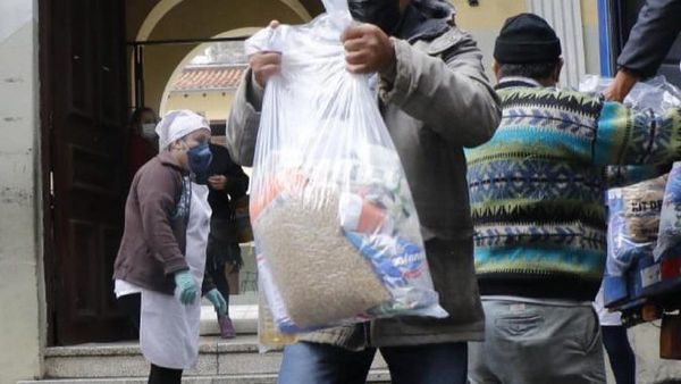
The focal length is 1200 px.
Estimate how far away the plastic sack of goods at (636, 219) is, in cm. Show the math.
Edge pixels: (623, 187), (621, 275)
Actual size ≈ 29.6 cm
Size in pixels = sqrt((623 - 621)^2 + (275 - 187)^2) = 88 px
Depth = focal length * actual size / size in pixels = 1200 * 29.6 / 88 = 403.6 cm
